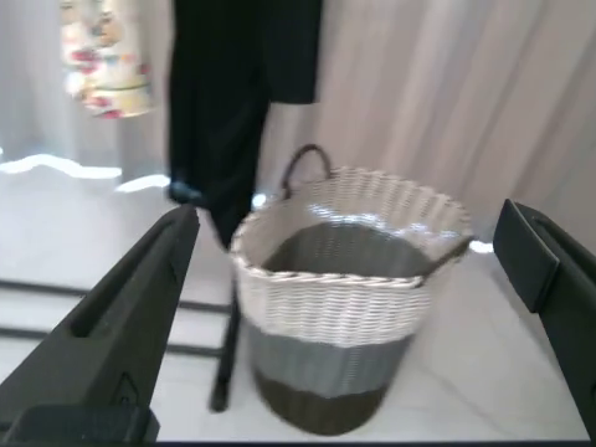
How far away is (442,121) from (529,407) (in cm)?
85.5

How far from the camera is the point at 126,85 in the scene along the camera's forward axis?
549mm

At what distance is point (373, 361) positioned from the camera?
688 mm

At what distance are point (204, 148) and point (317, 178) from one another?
0.23m

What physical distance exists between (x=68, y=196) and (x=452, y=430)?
126.7 cm

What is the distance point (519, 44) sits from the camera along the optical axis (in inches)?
44.25

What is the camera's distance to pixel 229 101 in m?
0.62

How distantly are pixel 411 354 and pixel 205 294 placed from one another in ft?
1.88

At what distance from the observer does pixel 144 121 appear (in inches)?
51.65

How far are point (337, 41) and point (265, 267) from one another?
0.75 m

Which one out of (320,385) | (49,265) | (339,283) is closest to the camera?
(339,283)

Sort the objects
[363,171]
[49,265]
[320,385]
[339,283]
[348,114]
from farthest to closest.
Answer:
[348,114] > [49,265] > [363,171] > [320,385] > [339,283]

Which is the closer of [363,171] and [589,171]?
[363,171]

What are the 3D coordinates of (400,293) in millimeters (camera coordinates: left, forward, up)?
(-155, 594, -104)

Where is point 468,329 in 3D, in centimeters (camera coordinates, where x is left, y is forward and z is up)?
(-50.0, 114.2, -30.9)

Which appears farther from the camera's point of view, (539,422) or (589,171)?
(589,171)

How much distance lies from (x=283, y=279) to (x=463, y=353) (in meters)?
0.75

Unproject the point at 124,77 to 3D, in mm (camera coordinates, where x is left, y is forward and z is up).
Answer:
(230, 544, 195)

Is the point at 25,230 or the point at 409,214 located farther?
the point at 25,230

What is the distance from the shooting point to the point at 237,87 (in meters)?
0.60

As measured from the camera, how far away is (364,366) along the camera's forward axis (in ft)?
2.26

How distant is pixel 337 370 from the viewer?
675 mm

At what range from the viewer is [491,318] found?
3.956 ft
